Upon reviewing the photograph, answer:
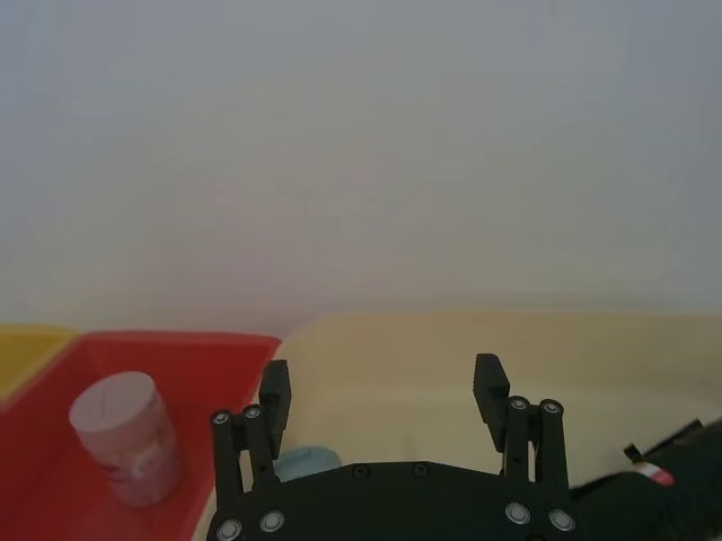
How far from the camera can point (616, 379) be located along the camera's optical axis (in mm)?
352

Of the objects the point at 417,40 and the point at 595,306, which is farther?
the point at 595,306

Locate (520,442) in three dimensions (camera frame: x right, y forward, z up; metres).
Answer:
(0.048, 0.134, -0.052)

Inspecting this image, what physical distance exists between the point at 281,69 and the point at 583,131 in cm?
22.7

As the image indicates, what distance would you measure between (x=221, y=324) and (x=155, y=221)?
4.65 inches

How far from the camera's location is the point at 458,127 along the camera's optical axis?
333mm

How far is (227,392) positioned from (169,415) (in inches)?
2.10

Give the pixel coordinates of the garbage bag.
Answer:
(681, 458)

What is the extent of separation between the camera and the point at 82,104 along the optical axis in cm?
35.7

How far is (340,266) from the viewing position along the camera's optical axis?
0.400 meters

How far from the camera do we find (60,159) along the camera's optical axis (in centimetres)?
38.3

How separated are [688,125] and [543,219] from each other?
116mm

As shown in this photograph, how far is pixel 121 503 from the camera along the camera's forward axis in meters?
0.302

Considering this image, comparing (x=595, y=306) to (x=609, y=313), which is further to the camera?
(x=595, y=306)

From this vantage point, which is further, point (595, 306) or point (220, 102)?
point (595, 306)

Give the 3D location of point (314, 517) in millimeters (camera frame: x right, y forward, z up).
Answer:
(-11, 99, -56)

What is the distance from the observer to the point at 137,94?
34.8 cm

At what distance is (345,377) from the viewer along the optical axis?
37.6 centimetres
